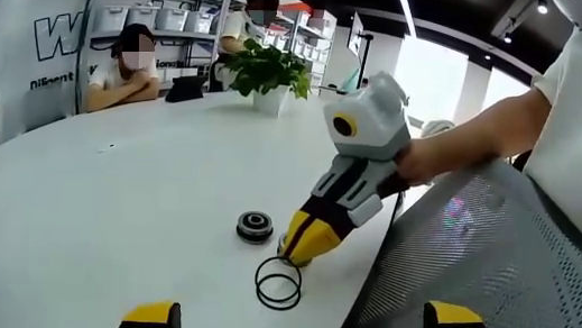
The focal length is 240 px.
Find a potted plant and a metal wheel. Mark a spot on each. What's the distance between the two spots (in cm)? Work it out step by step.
Potted plant: at (266, 67), depth ≈ 80.0 cm
Metal wheel: at (256, 226), depth ≈ 26.8 cm
Gap in the image plane ≈ 54.0 cm
Depth gap = 80.0 − 26.8 = 53.2 cm
Distance = √(gap in the image plane² + depth gap²) = √(54.0² + 53.2²) = 75.8 cm
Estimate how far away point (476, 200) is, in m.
0.230
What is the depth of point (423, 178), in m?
0.260
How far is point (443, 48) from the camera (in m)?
4.247
